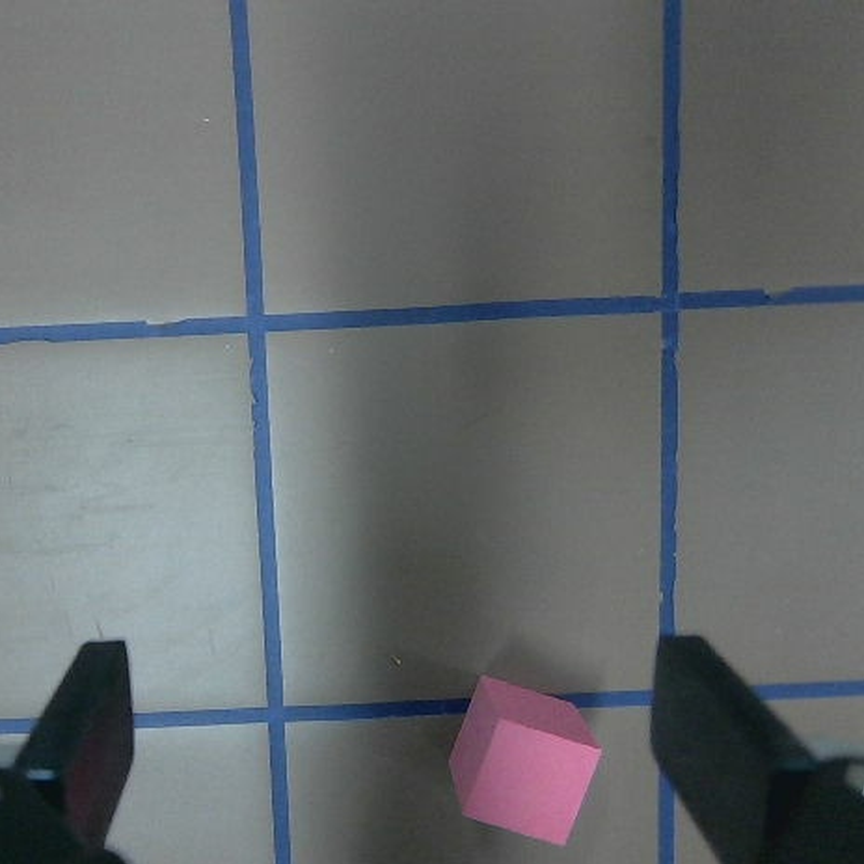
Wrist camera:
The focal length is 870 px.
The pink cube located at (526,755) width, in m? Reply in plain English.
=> The estimated width of the pink cube located at (526,755) is 0.076 m.
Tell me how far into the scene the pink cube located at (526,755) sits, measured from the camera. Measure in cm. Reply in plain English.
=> The pink cube located at (526,755) lies at roughly 46.9 cm from the camera.
